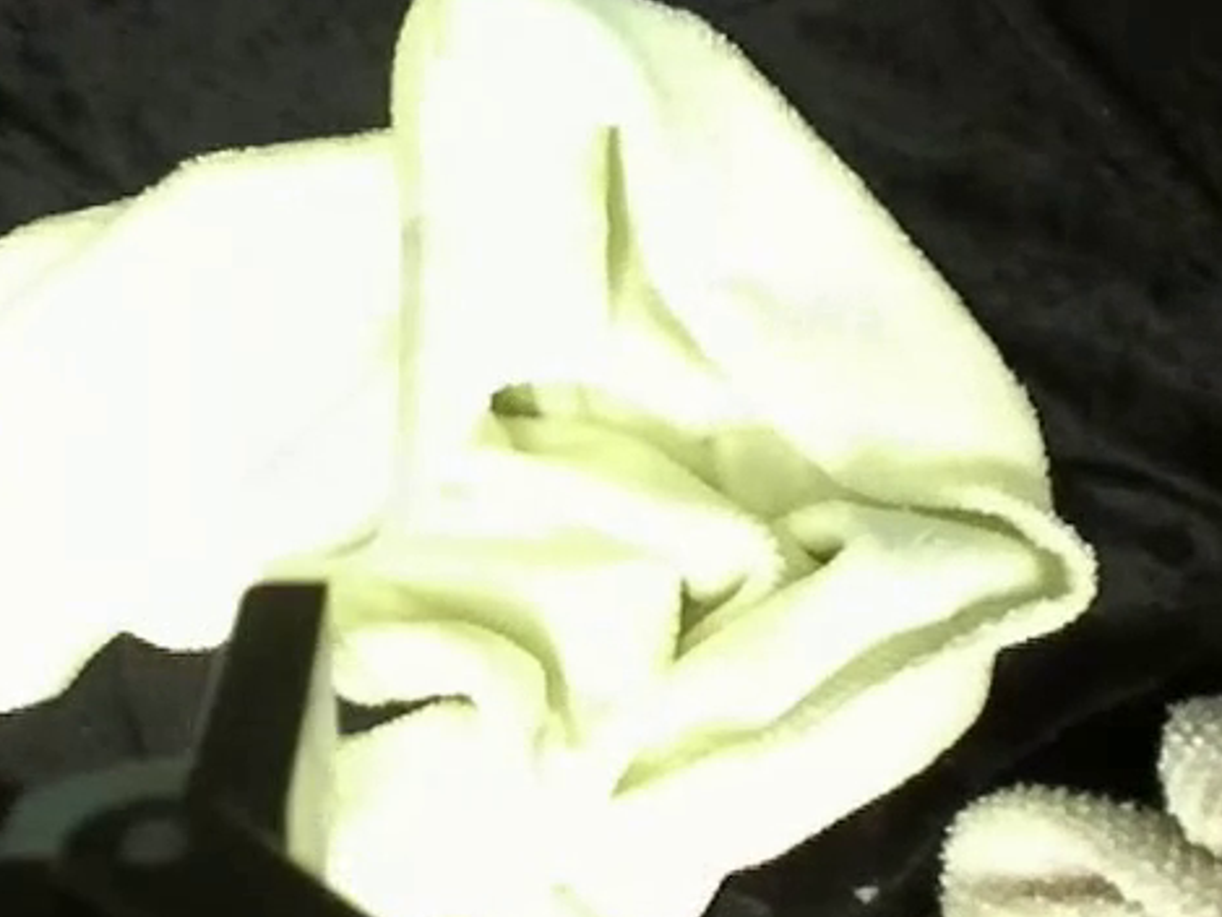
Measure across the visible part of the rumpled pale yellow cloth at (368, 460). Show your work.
Real size: about 20.0 cm
Opposite edges: (149, 191), (718, 890)
Size in pixels = sqrt((718 - 149)^2 + (890 - 191)^2) = 901 px
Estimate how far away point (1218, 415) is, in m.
0.384
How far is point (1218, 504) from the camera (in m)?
0.391
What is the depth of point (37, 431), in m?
0.406
